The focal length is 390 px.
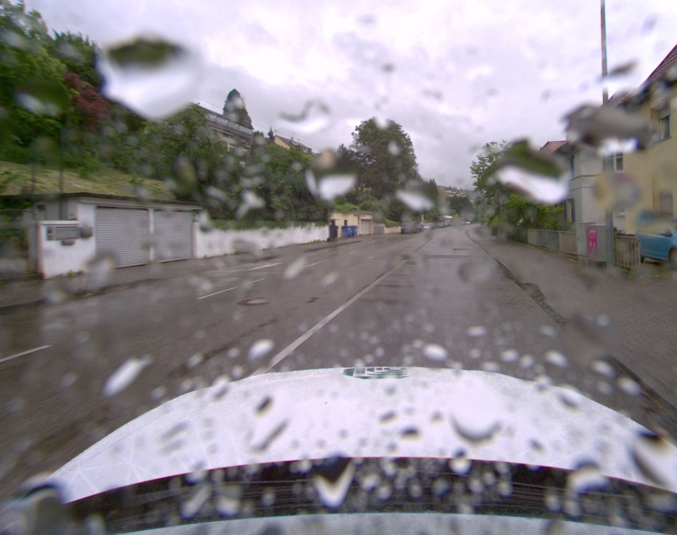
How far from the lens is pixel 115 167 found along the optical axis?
33.0 metres

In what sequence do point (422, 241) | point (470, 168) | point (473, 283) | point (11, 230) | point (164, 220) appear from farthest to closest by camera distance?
point (422, 241) → point (470, 168) → point (164, 220) → point (11, 230) → point (473, 283)

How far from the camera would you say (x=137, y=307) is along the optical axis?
51.7 feet

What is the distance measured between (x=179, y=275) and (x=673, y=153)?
18.7 meters

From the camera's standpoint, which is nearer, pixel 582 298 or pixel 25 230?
pixel 582 298

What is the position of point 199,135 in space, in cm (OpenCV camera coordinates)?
(-857, -815, 2443)

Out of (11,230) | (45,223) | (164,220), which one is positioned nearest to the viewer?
(45,223)

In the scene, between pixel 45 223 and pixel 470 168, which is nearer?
pixel 45 223

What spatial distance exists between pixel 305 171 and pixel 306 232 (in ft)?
26.9

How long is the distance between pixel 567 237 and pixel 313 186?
2075cm

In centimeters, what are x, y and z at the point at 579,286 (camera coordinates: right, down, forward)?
(547, 41, 860)

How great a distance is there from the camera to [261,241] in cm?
2426

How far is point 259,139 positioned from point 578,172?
106ft

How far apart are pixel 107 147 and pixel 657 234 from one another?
35.5 m

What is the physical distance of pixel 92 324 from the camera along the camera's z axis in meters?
13.7

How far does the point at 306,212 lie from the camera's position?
3122 cm

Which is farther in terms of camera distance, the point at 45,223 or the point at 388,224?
the point at 388,224

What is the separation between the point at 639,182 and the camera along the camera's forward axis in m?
16.3

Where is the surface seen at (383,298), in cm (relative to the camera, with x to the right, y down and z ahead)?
(92, 58, 786)

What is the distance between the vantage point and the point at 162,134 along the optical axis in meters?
23.9

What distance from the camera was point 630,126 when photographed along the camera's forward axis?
16793 millimetres

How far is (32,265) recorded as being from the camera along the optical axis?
12.0 m

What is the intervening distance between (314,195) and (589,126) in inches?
815
